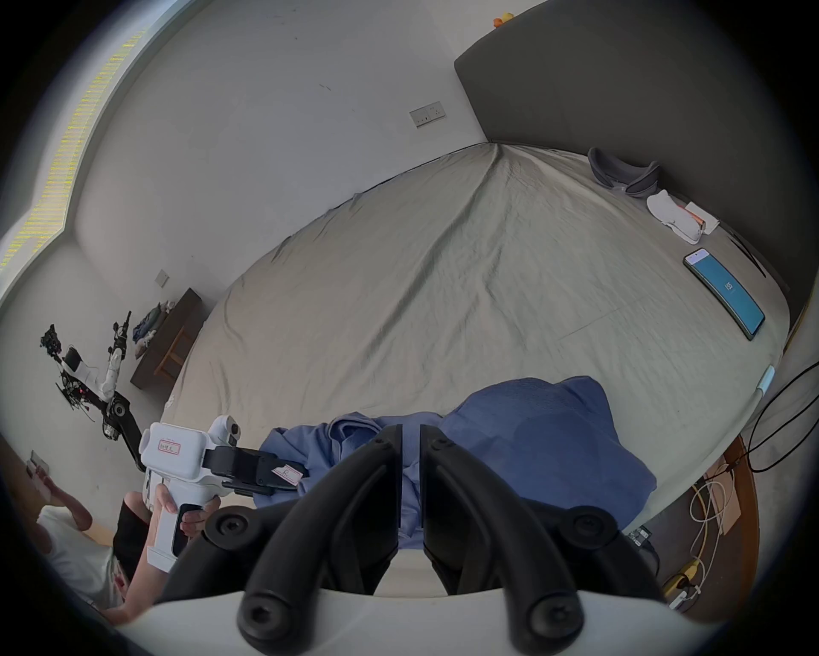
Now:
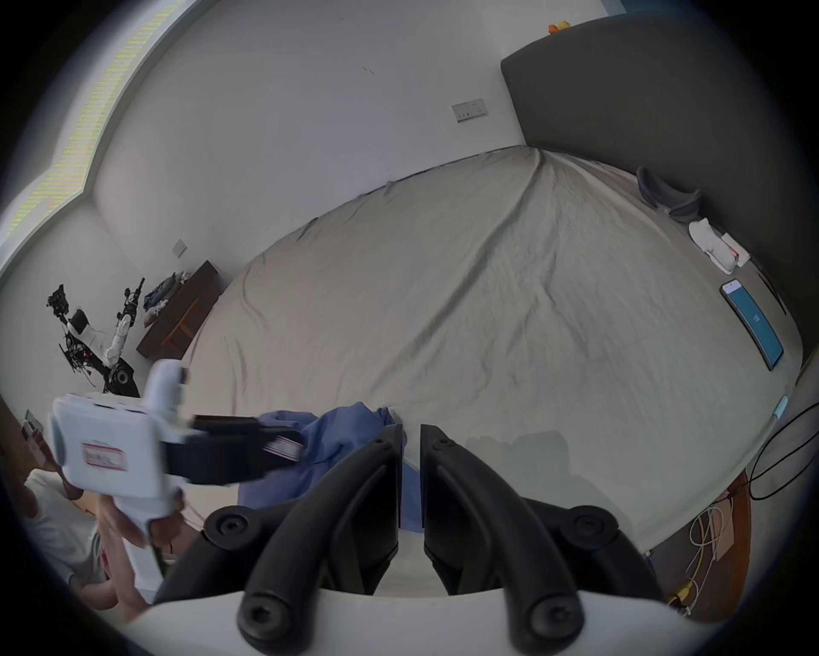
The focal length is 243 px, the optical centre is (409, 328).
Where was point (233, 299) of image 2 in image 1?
[216, 323]
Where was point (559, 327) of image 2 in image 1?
[498, 323]
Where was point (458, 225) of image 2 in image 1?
[412, 232]
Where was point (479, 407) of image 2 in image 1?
[418, 407]
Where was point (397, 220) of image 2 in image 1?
[359, 233]
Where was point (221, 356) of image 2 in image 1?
[208, 380]
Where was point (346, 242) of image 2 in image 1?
[313, 259]
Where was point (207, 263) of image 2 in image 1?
[190, 290]
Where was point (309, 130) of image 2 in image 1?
[273, 151]
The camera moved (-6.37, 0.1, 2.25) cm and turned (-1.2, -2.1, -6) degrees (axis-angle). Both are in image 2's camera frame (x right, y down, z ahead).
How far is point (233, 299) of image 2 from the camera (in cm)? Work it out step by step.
In image 1: (216, 323)
Lens distortion: too large to triangulate
Depth ≈ 99.6 cm
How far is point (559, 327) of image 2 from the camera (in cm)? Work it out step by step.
In image 1: (498, 323)
Lens distortion: too large to triangulate
Depth ≈ 26.4 cm
